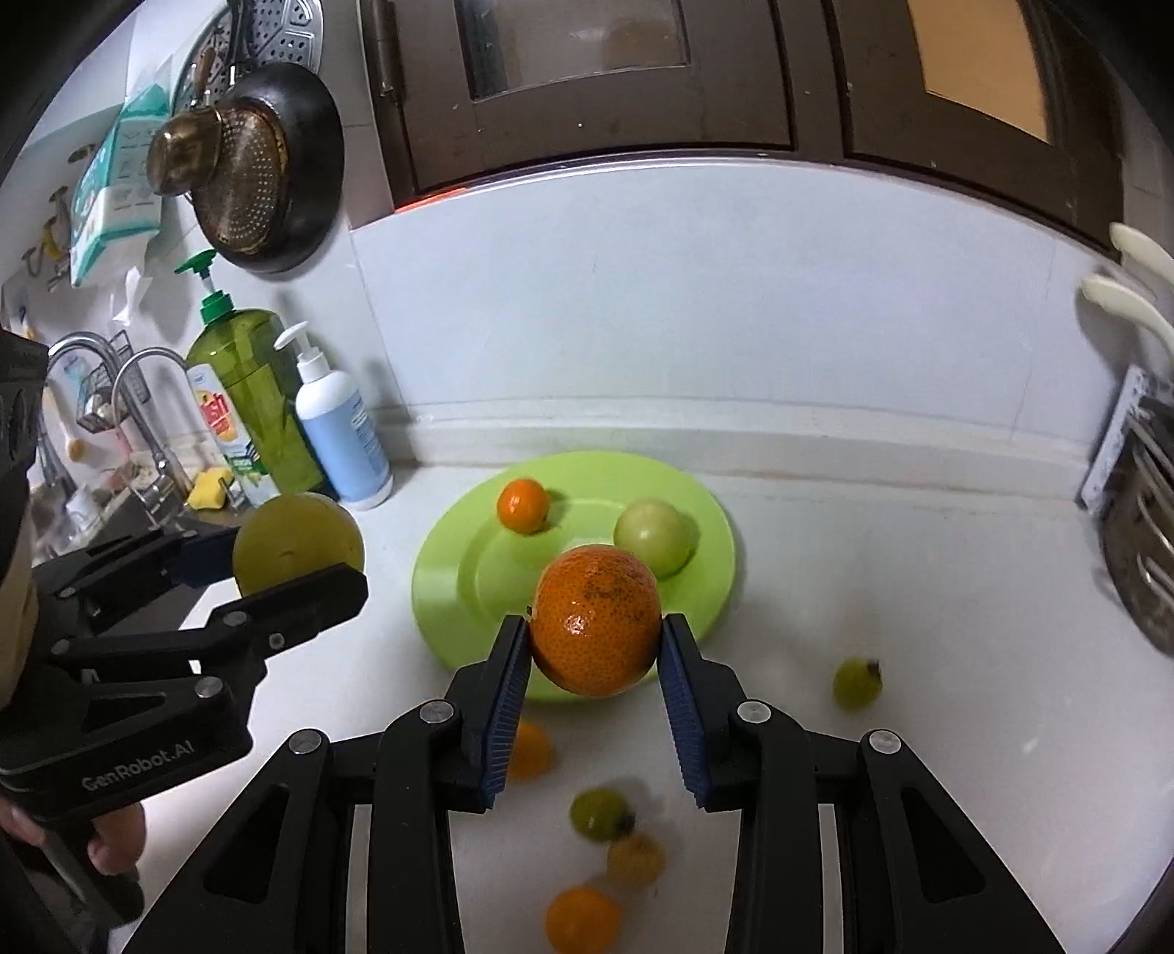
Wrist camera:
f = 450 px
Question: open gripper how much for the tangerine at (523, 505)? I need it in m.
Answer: 0.039 meters.

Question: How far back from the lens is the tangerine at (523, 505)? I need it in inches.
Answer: 12.3 inches.

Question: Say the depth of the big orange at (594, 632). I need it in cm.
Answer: 10.3 centimeters.

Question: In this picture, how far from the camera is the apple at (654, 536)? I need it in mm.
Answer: 268 millimeters.

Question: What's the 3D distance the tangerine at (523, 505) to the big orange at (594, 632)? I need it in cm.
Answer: 21.8 centimeters.

